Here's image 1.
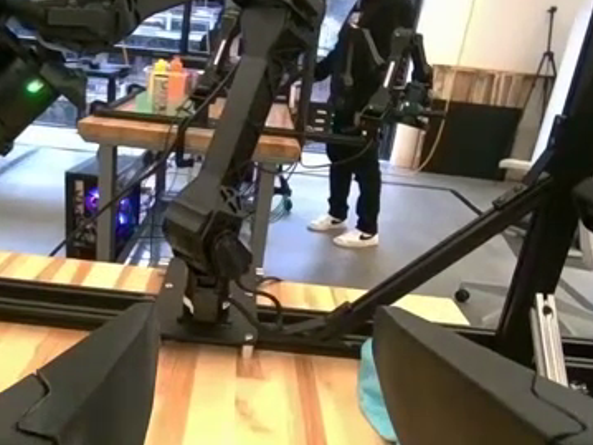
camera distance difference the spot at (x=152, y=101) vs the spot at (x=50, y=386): 1908mm.
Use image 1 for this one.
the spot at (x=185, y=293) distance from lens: 620mm.
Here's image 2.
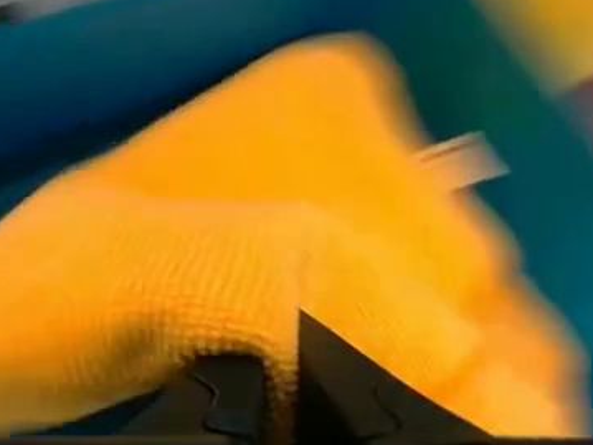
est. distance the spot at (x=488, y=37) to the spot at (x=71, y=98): 153mm.
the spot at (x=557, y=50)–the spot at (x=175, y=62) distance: 152mm.
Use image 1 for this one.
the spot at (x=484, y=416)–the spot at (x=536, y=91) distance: 4749mm.
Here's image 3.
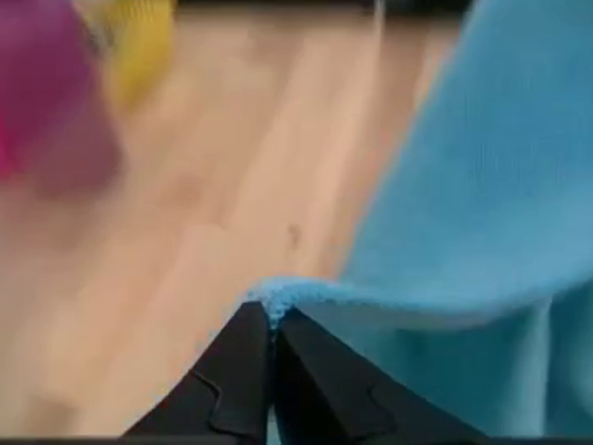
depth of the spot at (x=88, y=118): 358mm.
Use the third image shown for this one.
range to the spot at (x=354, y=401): 67mm.
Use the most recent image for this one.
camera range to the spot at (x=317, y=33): 562mm.
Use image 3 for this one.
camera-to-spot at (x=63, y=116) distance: 347mm.
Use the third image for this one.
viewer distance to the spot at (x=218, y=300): 322mm.
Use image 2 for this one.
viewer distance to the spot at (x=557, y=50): 228mm.
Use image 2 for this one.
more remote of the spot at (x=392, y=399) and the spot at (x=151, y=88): The spot at (x=151, y=88).
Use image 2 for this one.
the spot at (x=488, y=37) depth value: 212mm.
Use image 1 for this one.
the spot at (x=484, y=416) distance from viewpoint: 73mm.
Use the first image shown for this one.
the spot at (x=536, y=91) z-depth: 4357mm.
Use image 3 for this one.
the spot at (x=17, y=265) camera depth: 347mm.
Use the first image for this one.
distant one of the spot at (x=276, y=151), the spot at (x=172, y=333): The spot at (x=276, y=151).
